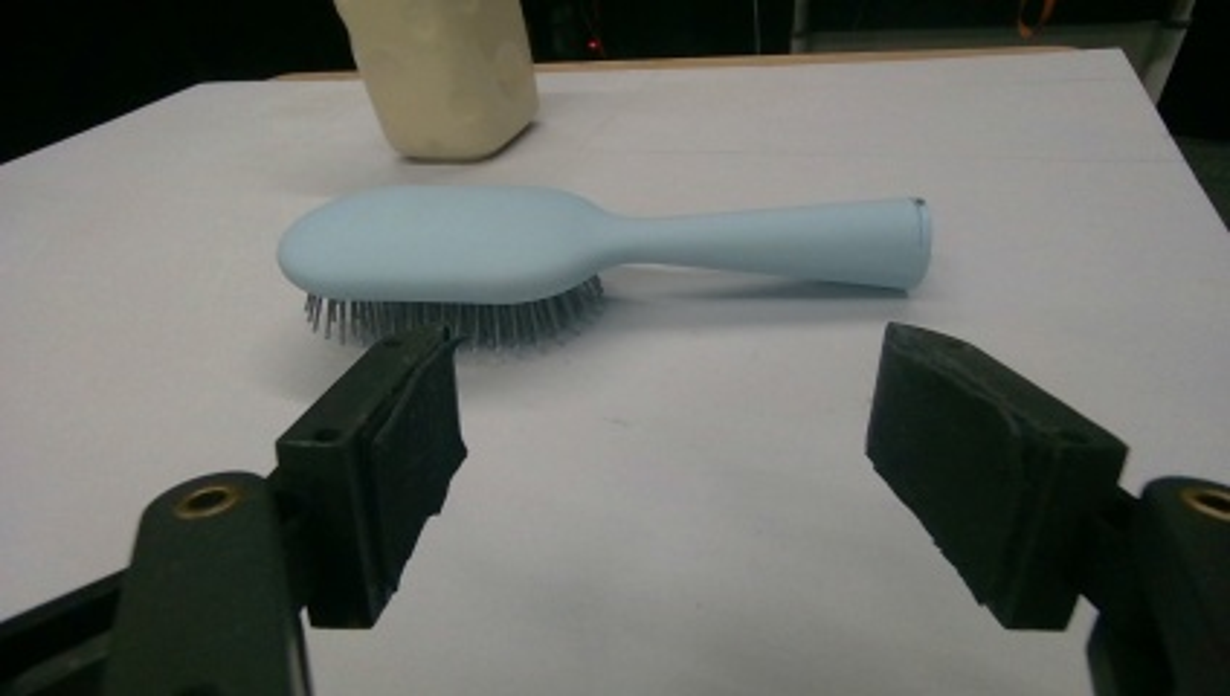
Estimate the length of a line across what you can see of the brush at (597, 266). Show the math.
Physical span ≈ 21.3 cm
Opposite edges: (282, 266), (923, 266)
Span in the image = 923 - 282 = 641 px
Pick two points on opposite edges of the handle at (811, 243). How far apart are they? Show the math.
Physical span ≈ 10.2 cm
Opposite edges: (613, 243), (929, 243)
Span in the image = 929 - 613 = 316 px
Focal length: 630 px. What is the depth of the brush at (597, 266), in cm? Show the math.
Depth = focal length * physical span / span in the image = 630 * 21.3 / 641 = 20.9 cm
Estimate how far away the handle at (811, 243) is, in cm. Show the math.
Depth = focal length * physical span / span in the image = 630 * 10.2 / 316 = 20.3 cm
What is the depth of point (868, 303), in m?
0.219
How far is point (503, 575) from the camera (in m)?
0.156
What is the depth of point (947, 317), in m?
0.207
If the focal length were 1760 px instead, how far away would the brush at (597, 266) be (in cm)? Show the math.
Depth = focal length * physical span / span in the image = 1760 * 21.3 / 641 = 58.5 cm
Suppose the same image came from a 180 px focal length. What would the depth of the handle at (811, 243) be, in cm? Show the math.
Depth = focal length * physical span / span in the image = 180 * 10.2 / 316 = 5.8 cm
